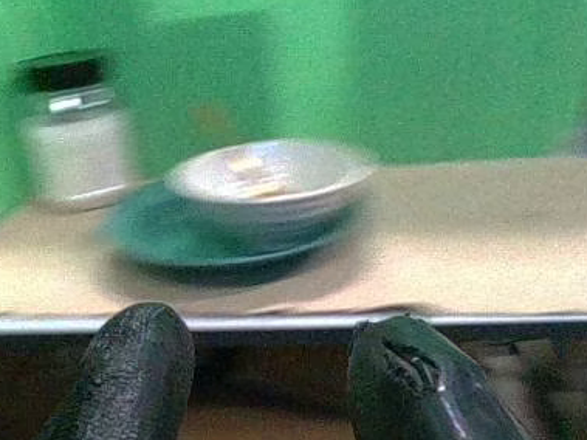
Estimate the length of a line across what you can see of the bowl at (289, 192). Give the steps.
Actual span: about 13.0 cm
Edges: (193, 203), (364, 184)
Span in the image = sqrt((364 - 193)^2 + (203 - 184)^2) = 172 px
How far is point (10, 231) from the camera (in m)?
0.631
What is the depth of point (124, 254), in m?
0.551
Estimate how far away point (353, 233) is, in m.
0.534
